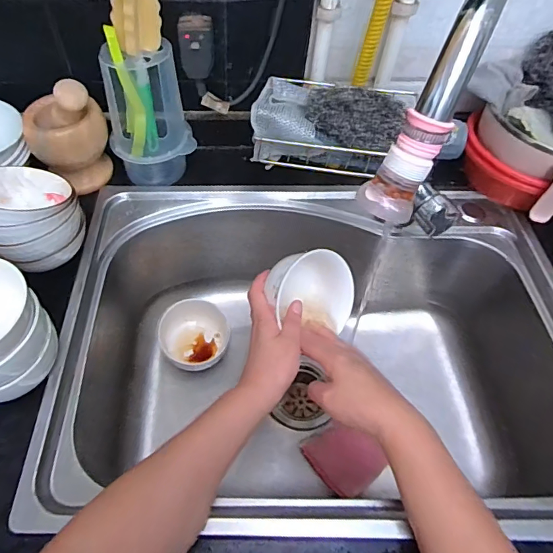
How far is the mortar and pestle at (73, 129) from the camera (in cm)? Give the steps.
Endpoints: (36, 99), (107, 183)
True size: about 14.7 cm
Size in the image = sqrt((107 - 36)^2 + (183 - 99)^2) = 110 px
Focal length: about 440 px
Distance = focal length * true size / size in the image = 440 * 14.7 / 110 = 58.8 cm
